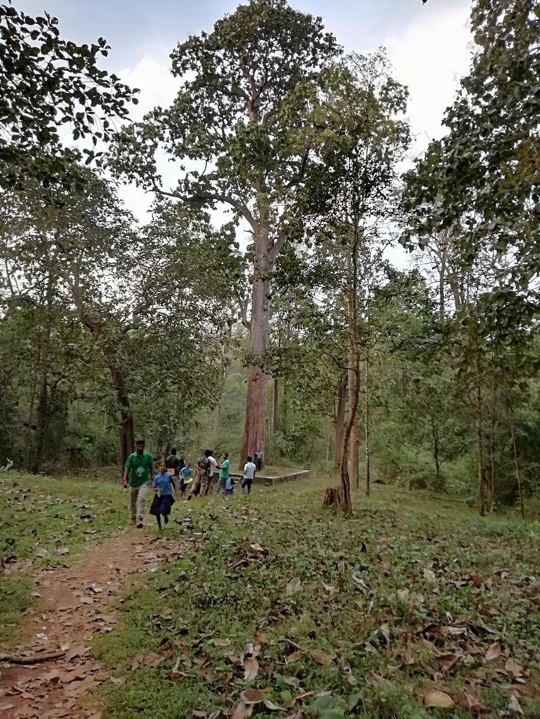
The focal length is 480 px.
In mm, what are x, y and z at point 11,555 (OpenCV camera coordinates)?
(-4316, 3274, 7969)

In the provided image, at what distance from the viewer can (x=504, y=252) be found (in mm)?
6039

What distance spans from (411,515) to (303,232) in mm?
8523

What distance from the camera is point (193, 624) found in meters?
5.49

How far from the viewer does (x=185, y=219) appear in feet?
65.0

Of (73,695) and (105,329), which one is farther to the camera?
(105,329)

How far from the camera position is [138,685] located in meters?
4.32

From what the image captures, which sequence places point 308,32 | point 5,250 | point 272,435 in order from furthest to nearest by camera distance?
point 272,435, point 308,32, point 5,250

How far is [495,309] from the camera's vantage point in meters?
6.05

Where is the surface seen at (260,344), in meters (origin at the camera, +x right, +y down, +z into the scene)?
(-0.43, -0.71, 22.20)

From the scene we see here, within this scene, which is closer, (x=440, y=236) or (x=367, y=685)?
(x=367, y=685)

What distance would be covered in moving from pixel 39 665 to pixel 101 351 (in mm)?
12574

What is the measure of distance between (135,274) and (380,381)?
13.1m

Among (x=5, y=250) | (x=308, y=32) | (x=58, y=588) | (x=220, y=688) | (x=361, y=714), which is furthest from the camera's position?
(x=308, y=32)

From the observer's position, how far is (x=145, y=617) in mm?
5852

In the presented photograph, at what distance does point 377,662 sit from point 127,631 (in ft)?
9.55

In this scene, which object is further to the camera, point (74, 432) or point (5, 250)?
point (74, 432)

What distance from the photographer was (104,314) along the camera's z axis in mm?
17578

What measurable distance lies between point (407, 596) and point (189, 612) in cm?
266

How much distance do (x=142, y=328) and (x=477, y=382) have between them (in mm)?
11798

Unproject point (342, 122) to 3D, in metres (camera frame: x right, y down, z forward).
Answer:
(1.75, -5.74, 11.53)

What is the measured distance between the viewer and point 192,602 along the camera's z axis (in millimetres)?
6086

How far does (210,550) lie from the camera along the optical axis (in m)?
8.21
